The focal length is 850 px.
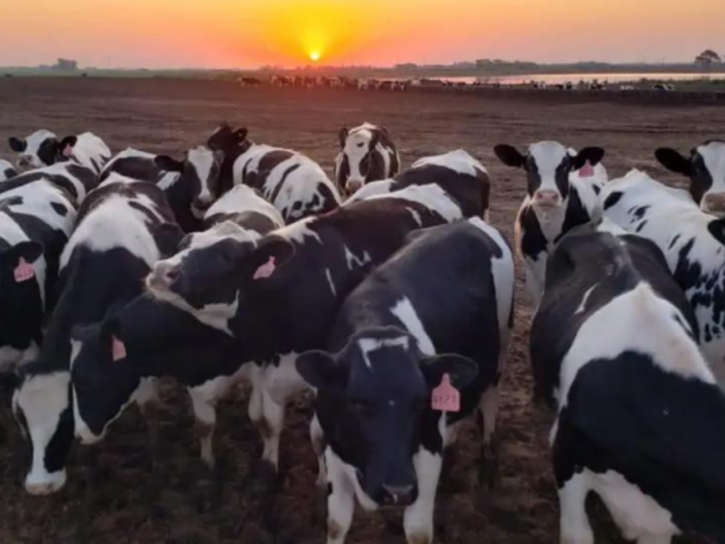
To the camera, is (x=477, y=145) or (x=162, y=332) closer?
(x=162, y=332)

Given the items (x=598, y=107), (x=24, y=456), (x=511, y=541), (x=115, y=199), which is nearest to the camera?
(x=511, y=541)

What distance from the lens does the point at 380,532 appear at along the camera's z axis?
512 centimetres

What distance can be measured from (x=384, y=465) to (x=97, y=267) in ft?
10.00

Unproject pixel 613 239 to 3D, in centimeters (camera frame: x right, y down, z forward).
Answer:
(164, -21, 560)

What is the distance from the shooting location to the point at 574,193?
26.0ft

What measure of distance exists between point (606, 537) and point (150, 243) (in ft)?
12.7

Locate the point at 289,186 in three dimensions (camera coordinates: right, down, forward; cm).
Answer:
(-79, -92, 920)

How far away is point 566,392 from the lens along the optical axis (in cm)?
430

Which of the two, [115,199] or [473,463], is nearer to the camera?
[473,463]

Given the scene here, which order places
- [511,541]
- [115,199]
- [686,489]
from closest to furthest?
[686,489] < [511,541] < [115,199]

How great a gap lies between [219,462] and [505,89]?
43.3m

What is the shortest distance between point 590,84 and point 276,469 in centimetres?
5458

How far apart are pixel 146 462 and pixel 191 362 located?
37.9 inches

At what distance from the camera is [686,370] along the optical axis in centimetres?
387

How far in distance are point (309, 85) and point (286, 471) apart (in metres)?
64.9

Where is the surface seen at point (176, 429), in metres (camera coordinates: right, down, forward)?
(-1.44, 1.22, 6.53)

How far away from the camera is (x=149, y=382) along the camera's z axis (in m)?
5.77

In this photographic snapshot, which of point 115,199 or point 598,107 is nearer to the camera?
point 115,199

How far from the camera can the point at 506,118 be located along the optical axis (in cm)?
3191

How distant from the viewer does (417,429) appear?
4049mm

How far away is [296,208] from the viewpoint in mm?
8925

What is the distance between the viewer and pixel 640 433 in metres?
3.80
